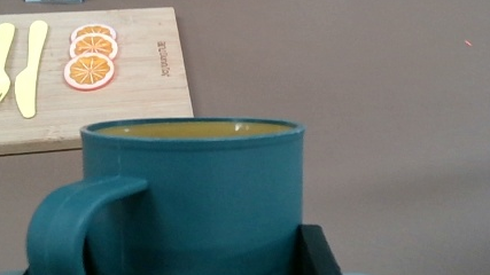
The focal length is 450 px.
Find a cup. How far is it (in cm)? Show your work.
Location: (161, 256)
Endpoints: (28, 238), (295, 238)
Size in the image = 295 - 28 = 267 px
Real size ~ 7.6 cm
Depth = focal length * real size / size in the image = 450 * 7.6 / 267 = 12.8 cm
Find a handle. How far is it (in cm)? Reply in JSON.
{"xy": [61, 219], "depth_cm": 10.5}
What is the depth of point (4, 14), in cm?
59.6
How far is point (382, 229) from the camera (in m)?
0.400
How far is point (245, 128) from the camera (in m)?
0.174
